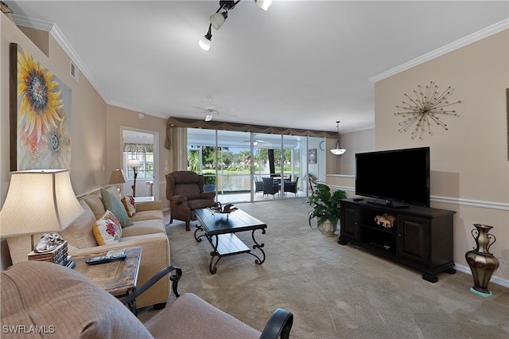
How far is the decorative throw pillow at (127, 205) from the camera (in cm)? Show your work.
Edges: (124, 195), (134, 214)
Real span across the line of sight ≈ 32.9 cm
Span in the image = √((134 − 124)² + (214 − 195)²) = 21 px
Focal length ≈ 220 px
Depth = focal length × real span ÷ span in the image = 220 × 32.9 ÷ 21 = 344.7 cm
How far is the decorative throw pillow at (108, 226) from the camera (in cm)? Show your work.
Edges: (107, 210), (107, 244)
Real span across the line of sight ≈ 31.1 cm
Span in the image = 244 − 210 = 34 px
Depth = focal length × real span ÷ span in the image = 220 × 31.1 ÷ 34 = 201.2 cm
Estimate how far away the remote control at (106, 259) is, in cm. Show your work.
Edges: (85, 262), (126, 256)
Real span across the line of sight ≈ 28.5 cm
Span in the image = √((126 − 85)² + (262 − 256)²) = 41 px
Depth = focal length × real span ÷ span in the image = 220 × 28.5 ÷ 41 = 152.9 cm
